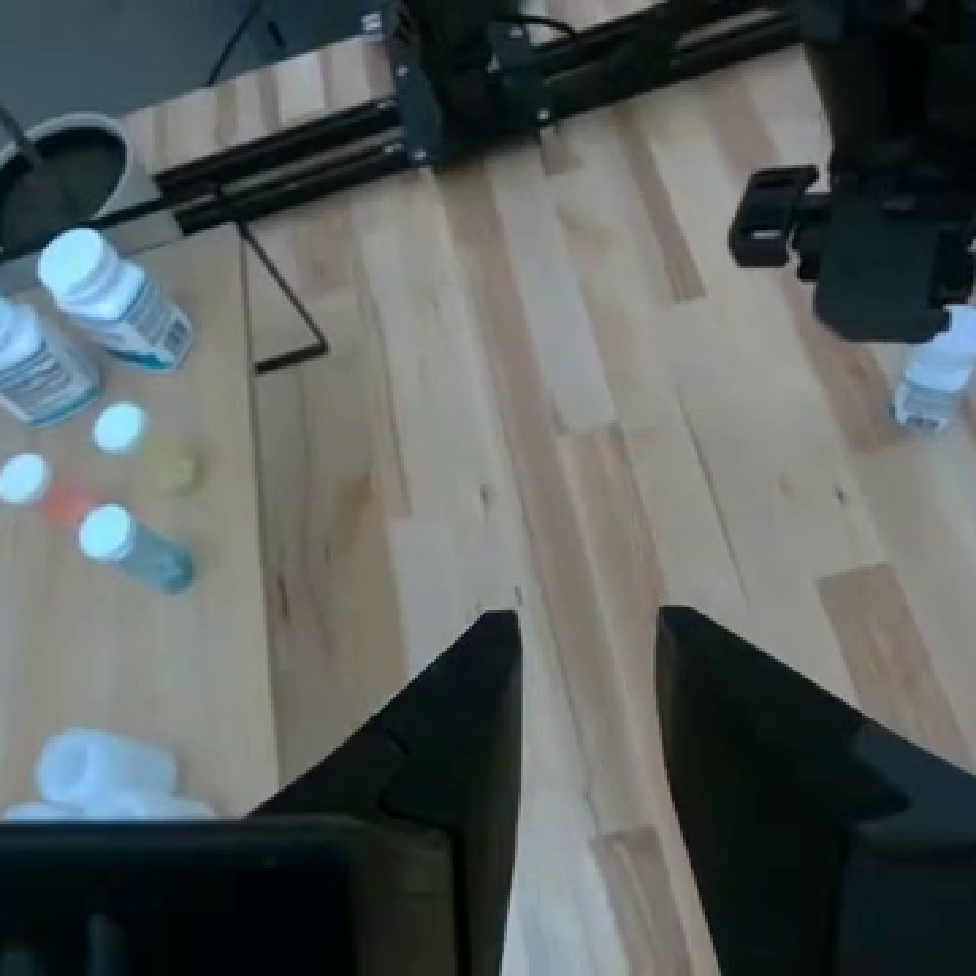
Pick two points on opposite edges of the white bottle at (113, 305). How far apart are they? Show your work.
True size ≈ 4.6 cm
Endpoints: (86, 333), (146, 274)
Size in pixels = √((146 − 86)² + (333 − 274)²) = 84 px
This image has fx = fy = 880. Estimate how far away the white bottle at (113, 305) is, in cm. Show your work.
Distance from the camera = focal length × true size / size in pixels = 880 × 4.6 / 84 = 48.2 cm
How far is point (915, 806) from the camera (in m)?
0.060
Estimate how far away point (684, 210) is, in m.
0.679
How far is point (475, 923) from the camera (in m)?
0.070
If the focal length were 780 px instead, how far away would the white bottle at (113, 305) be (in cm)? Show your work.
Distance from the camera = focal length × true size / size in pixels = 780 × 4.6 / 84 = 42.7 cm
